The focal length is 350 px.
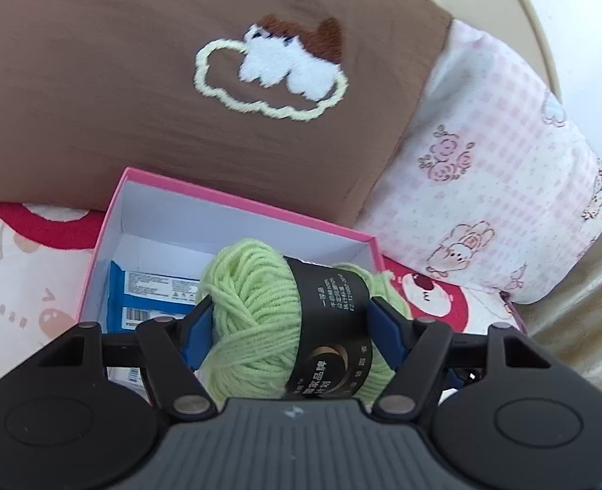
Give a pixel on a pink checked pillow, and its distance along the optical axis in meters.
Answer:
(498, 166), 0.450 meters

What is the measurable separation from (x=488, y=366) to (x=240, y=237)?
340 mm

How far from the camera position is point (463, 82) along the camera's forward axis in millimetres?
385

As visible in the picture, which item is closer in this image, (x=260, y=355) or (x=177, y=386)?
(x=177, y=386)

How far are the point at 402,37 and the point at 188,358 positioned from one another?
1.245ft

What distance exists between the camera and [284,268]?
0.140 m

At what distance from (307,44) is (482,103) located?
0.803 feet

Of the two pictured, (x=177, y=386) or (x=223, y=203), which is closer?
(x=177, y=386)

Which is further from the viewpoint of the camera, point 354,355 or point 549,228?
point 549,228

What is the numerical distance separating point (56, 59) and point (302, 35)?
0.252 m

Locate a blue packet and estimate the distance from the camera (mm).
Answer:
[148,298], 324 mm

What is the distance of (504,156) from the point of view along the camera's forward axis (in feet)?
1.434

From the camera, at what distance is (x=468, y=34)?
0.346 metres

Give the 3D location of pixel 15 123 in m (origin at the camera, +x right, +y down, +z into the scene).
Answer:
(-0.289, -0.117, 0.248)

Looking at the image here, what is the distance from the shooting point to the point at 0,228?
0.935 ft

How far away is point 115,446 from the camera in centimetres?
4.7

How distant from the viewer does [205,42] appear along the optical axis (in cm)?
28.7

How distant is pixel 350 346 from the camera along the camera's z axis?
0.461 ft

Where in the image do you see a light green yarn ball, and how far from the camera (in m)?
[251,307], 0.130 m

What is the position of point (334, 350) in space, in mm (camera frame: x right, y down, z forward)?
(14, 43, 137)

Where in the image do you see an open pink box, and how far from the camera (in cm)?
[240,203], 34.3 cm

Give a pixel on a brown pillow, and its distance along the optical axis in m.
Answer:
(101,72), 0.266 m
